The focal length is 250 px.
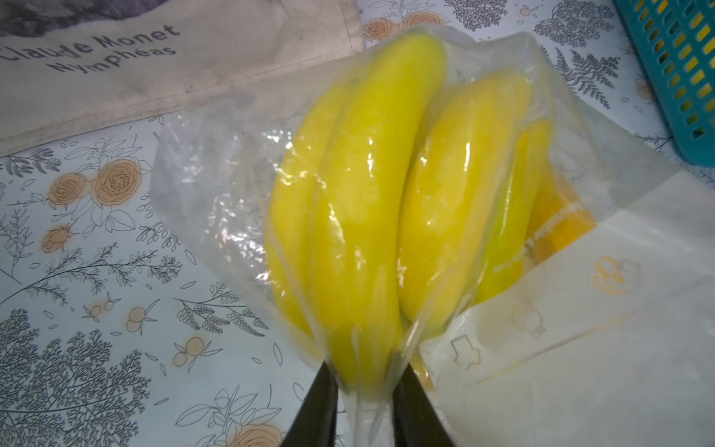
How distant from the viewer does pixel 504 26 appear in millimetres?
232

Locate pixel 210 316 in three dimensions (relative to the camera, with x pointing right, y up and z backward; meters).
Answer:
(-0.102, -0.060, -0.169)

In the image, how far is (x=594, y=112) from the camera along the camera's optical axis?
0.663 feet

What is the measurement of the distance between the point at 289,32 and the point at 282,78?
34 millimetres

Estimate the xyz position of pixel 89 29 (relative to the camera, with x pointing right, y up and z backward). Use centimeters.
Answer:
(-15.6, 10.3, -14.4)

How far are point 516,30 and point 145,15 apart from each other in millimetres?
284

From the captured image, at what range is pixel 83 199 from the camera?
0.648 feet

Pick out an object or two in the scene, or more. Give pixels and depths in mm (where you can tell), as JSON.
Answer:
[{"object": "bananas", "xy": [368, 194], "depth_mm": 76}, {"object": "zip-top bag", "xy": [216, 185]}]

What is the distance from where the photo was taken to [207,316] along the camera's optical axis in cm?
17.0

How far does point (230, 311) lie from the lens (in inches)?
6.69

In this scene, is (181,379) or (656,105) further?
(656,105)

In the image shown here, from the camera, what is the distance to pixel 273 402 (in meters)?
0.154

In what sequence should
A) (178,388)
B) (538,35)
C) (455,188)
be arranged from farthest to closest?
1. (538,35)
2. (178,388)
3. (455,188)

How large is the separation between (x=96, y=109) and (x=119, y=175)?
0.053 m

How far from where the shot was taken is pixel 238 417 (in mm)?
152

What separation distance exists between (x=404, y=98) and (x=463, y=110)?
2.2 centimetres

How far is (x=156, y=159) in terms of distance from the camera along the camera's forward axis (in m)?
0.205

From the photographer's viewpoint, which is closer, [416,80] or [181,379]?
[416,80]
